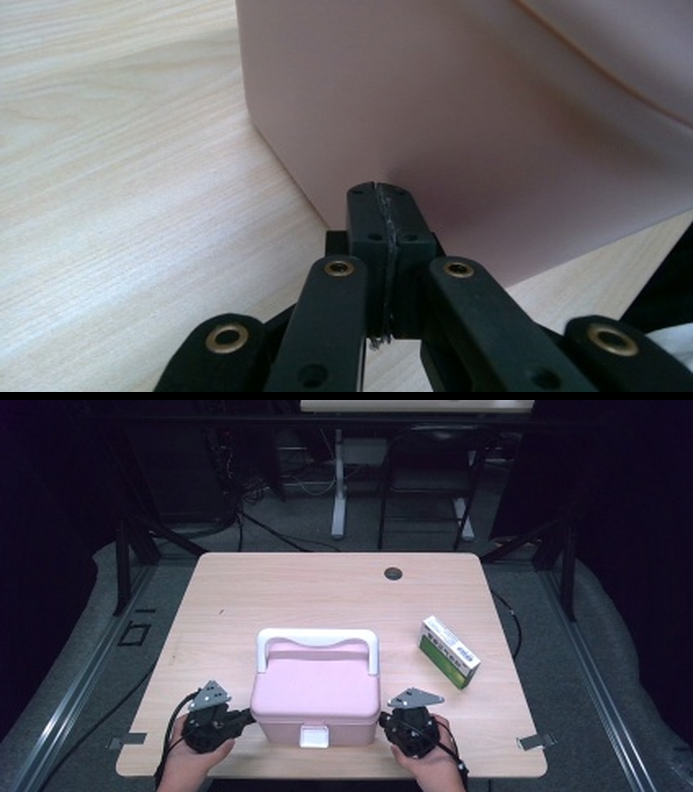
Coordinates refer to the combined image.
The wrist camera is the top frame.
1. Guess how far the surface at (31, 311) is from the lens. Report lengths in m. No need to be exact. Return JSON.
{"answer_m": 0.13}
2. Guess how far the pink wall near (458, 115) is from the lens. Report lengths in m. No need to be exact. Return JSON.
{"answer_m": 0.07}
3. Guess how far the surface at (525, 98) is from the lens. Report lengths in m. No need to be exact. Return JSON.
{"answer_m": 0.06}
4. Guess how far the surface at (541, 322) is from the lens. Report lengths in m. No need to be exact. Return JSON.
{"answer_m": 0.16}
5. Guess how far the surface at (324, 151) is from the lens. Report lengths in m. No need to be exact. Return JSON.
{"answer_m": 0.13}
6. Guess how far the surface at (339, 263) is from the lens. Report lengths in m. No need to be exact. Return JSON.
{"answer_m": 0.08}
